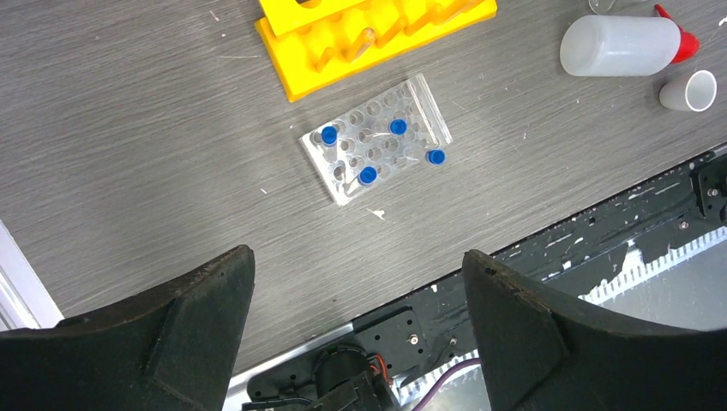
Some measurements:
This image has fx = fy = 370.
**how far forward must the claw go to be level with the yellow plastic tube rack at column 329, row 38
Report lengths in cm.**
26.2 cm

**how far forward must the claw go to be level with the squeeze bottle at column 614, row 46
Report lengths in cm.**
27.4 cm

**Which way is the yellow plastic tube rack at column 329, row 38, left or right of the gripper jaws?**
left

